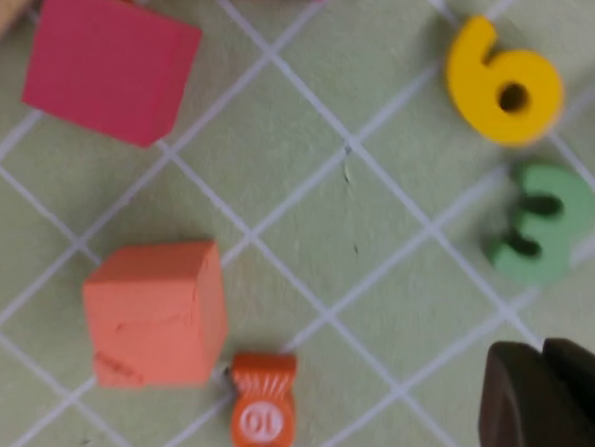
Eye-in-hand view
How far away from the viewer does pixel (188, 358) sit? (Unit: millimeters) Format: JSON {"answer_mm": 188}
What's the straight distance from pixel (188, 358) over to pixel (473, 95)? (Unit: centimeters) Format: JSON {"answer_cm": 11.4}
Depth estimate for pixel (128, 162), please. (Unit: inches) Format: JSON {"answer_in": 8.4}
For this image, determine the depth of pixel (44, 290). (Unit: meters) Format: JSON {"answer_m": 0.226}
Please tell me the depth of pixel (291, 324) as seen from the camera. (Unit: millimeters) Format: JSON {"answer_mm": 225}
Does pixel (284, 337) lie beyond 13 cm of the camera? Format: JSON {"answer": true}
